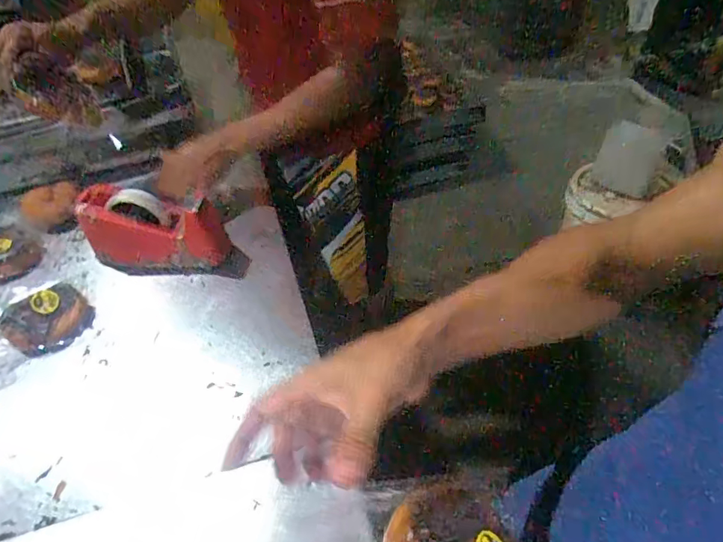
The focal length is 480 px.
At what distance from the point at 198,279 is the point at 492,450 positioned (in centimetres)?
48.5

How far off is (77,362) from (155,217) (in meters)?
0.218

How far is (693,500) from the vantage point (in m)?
0.307

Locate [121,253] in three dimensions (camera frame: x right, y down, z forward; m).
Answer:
(-0.350, -0.026, 0.692)

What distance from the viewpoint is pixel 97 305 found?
2.193 feet

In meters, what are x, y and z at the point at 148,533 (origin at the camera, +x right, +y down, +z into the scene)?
(-0.217, 0.269, 0.485)

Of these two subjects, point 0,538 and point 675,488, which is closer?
point 675,488

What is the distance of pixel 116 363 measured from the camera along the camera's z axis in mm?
621

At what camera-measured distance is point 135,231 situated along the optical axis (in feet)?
2.240

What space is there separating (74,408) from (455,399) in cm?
48.2

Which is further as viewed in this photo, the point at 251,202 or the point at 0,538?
the point at 251,202

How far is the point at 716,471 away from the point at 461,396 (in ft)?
0.548

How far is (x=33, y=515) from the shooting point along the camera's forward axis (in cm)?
49.5

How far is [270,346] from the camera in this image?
2.035 feet

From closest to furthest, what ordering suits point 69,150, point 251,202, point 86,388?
point 86,388 → point 251,202 → point 69,150

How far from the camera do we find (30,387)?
588 millimetres

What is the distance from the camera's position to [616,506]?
0.323 meters

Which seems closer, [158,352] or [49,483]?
[49,483]

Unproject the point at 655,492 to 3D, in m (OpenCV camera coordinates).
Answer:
(0.197, 0.148, 0.317)

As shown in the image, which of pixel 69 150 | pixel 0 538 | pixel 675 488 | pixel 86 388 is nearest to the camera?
pixel 675 488

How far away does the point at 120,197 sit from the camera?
26.00 inches

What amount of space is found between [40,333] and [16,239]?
0.201 m

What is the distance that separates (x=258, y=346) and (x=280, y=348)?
0.028 meters
